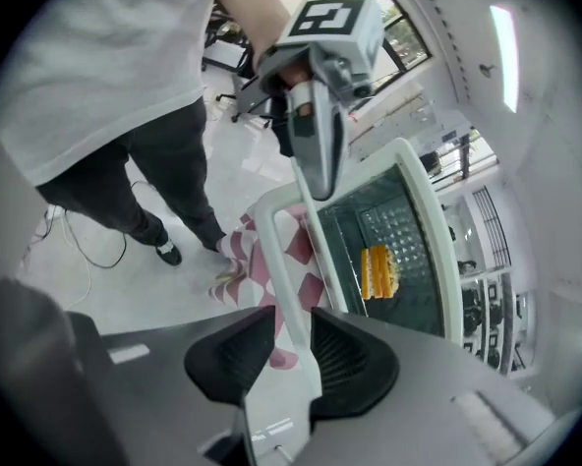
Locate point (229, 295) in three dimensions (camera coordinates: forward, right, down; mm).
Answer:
(322, -146, 148)

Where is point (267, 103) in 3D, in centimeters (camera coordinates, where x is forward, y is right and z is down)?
(11.3, -2.2, -12.2)

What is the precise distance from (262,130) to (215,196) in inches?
44.46

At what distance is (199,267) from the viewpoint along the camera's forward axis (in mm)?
804

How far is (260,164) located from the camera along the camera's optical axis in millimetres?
1385

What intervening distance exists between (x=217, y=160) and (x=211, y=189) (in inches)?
12.21

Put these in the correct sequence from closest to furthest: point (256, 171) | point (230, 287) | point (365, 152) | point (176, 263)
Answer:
point (230, 287) < point (176, 263) < point (256, 171) < point (365, 152)

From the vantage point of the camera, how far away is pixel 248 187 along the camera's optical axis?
1.230 meters

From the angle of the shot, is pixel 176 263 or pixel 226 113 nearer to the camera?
pixel 176 263

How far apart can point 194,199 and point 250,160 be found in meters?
1.107

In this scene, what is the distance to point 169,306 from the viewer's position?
645mm

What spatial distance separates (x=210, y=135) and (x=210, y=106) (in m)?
0.542

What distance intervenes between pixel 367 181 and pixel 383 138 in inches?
135.97

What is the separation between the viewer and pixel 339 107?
0.366ft

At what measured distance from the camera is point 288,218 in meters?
0.352

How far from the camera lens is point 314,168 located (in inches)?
4.67

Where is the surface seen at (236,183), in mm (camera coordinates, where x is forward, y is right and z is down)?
(1179, -462, -420)

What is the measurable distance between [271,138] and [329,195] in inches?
73.89

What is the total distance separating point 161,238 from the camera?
0.622 meters

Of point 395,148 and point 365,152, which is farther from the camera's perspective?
point 365,152

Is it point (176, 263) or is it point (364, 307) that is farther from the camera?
point (176, 263)

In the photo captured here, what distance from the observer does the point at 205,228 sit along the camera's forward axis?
0.606 metres

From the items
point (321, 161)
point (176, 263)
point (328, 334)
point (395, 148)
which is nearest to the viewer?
point (328, 334)
